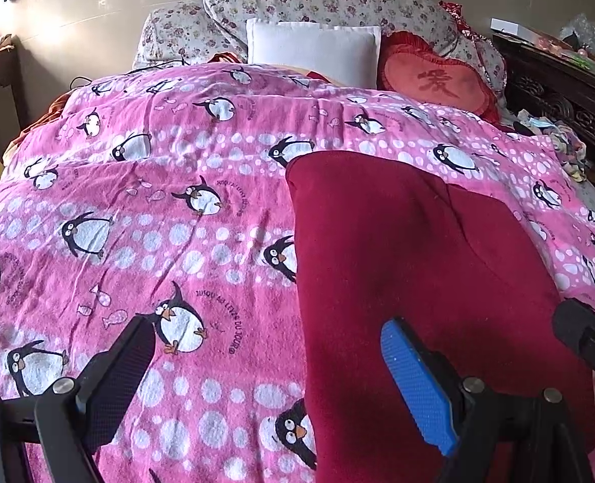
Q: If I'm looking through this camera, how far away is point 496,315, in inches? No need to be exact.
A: Its depth is about 6 in.
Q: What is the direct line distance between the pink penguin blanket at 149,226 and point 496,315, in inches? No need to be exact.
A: Around 11 in.
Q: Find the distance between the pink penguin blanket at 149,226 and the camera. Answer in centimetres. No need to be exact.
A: Depth: 26 cm.
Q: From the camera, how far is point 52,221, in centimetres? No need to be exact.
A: That's 23 cm.
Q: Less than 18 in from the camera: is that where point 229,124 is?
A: Yes.
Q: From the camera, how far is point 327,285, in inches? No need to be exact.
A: The depth is 6 in.
